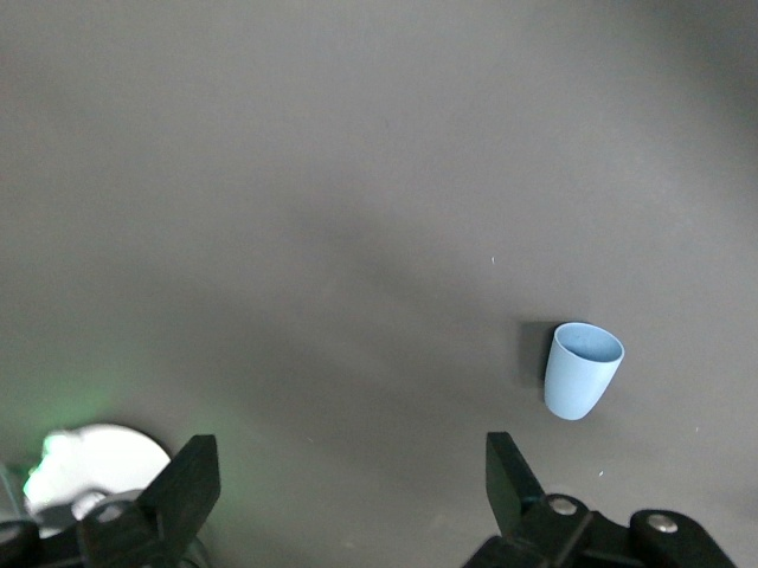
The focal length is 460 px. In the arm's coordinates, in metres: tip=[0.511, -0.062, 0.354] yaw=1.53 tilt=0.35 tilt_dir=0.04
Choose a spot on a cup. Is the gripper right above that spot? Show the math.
Cup: pixel (570, 378)
Going straight down, the gripper lands at: (361, 205)
Offset right in the image ~ 0.236 m
Offset up in the image ~ -0.198 m
Image right, in the arm's axes = (cos(yaw), sin(yaw)) = (cos(1.53), sin(1.53)) = (0.041, 0.999)
Image up, in the arm's axes = (-sin(yaw), cos(yaw)) = (-0.999, 0.041)
Move = offset right * image right + offset up * image up = 0.236 * (0.041, 0.999) + (-0.198) * (-0.999, 0.041) = (0.207, 0.228) m
Goal = tip + move = (0.511, -0.062) + (0.207, 0.228) = (0.718, 0.166) m
Distance to move = sqrt(0.207**2 + 0.228**2) = 0.308 m
Lined up (within 0.02 m)? 0.308 >= 0.02, so no
